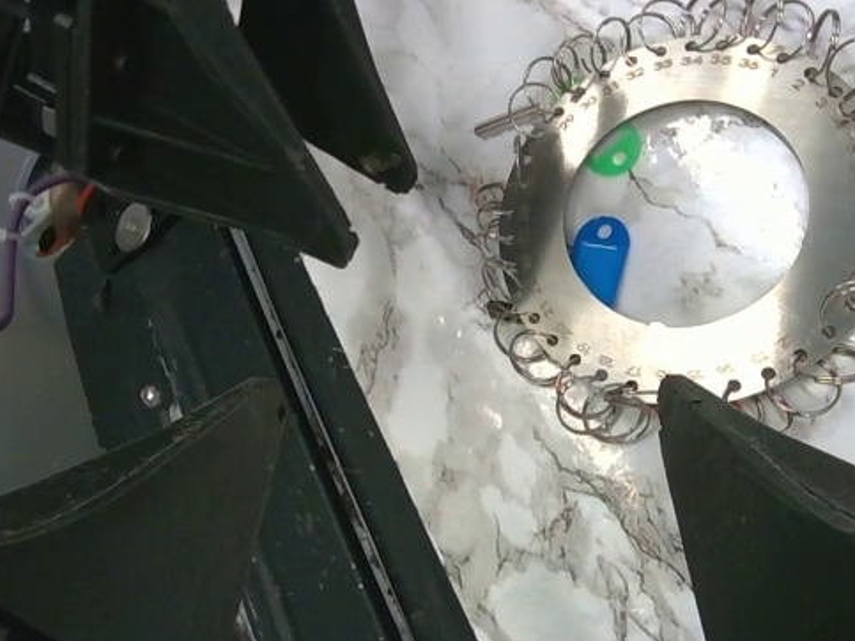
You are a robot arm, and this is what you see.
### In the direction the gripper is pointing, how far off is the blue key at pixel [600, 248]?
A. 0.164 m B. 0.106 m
B

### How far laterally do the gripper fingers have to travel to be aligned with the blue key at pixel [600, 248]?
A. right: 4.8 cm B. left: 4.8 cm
A

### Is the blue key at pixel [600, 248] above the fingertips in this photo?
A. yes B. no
A

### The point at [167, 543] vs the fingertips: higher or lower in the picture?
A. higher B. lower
B

